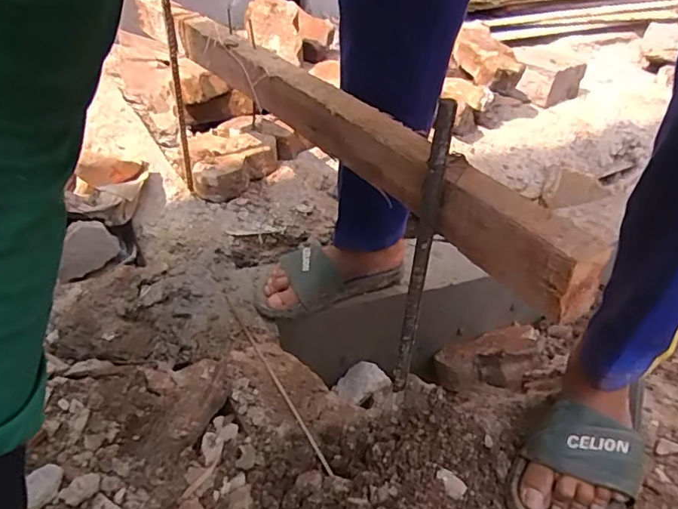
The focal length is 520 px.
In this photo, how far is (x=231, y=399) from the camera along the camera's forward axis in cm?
65.6

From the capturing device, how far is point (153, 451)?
57.7 centimetres

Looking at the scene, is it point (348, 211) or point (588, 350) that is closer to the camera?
point (588, 350)

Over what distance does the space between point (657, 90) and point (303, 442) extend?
1608 mm

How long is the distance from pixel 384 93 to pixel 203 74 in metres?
0.674

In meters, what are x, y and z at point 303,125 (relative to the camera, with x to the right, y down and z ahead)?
(-0.043, -0.157, 0.635)

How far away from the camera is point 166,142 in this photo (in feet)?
4.085

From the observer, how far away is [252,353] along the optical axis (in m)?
0.712

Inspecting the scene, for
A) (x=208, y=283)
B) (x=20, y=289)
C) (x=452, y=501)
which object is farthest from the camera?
(x=208, y=283)

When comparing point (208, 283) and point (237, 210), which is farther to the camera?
point (237, 210)

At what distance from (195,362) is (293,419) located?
0.166 m

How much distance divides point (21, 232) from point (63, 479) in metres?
0.381

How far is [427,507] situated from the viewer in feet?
1.570

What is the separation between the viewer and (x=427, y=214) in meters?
0.467

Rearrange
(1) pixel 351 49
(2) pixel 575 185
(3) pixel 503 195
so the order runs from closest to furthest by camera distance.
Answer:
1. (3) pixel 503 195
2. (1) pixel 351 49
3. (2) pixel 575 185

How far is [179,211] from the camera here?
38.72 inches

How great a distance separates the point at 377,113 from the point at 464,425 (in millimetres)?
344

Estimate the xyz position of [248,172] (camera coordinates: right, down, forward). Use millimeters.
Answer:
(-183, -166, 1056)

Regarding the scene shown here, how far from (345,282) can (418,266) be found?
36.1 cm

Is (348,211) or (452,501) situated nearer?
(452,501)

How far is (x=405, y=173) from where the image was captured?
486 mm

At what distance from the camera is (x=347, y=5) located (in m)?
0.565

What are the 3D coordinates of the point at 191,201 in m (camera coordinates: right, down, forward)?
(-0.288, -0.104, 1.016)
